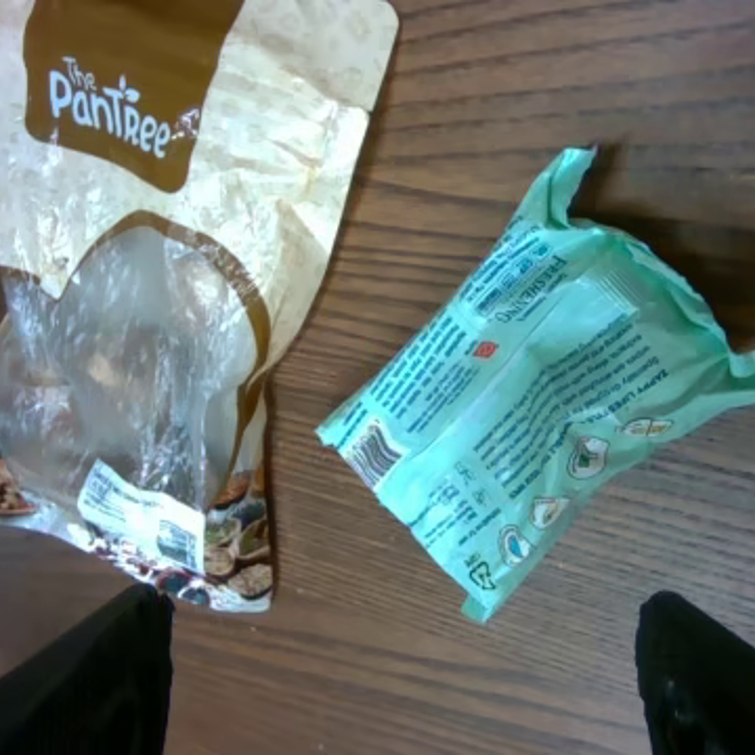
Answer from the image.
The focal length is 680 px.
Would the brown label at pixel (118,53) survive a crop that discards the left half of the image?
no
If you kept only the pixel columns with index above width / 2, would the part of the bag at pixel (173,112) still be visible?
no
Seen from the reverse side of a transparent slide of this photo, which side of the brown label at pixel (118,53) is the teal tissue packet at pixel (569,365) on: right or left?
left
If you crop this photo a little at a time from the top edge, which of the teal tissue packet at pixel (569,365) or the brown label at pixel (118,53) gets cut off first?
the brown label
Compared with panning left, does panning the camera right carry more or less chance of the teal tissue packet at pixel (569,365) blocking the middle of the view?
more
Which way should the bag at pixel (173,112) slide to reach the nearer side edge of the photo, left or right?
left
